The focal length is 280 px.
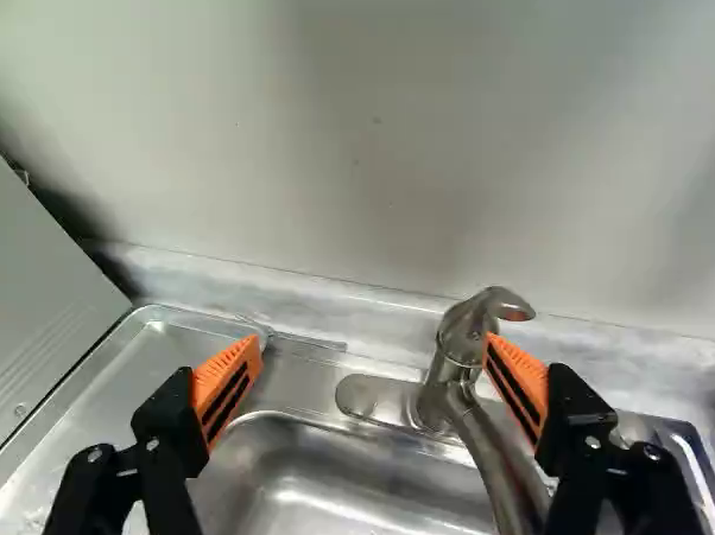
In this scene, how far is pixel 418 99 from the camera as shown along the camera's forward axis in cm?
22.0

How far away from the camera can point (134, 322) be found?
1.489ft

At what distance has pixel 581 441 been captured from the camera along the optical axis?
0.098 m

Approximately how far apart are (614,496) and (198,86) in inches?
14.89

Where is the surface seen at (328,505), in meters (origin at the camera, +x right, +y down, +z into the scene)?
(-0.047, 0.382, 0.440)

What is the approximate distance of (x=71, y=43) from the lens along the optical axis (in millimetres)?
259

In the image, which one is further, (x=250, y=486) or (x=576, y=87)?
(x=250, y=486)

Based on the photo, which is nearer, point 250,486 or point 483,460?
point 483,460

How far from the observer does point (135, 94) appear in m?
0.279

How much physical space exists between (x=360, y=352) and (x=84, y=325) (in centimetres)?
37.9

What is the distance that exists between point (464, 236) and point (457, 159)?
0.083 metres

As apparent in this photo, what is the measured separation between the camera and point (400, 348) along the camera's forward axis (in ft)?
1.335

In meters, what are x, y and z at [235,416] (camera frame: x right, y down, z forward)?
(-0.156, 0.192, 0.362)

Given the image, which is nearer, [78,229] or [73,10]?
[73,10]

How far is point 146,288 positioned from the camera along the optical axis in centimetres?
47.3

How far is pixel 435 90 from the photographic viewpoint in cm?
21.4

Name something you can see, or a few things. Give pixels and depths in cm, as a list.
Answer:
- faucet (457, 352): 22.7 cm

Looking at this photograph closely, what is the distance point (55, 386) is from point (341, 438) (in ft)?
1.248
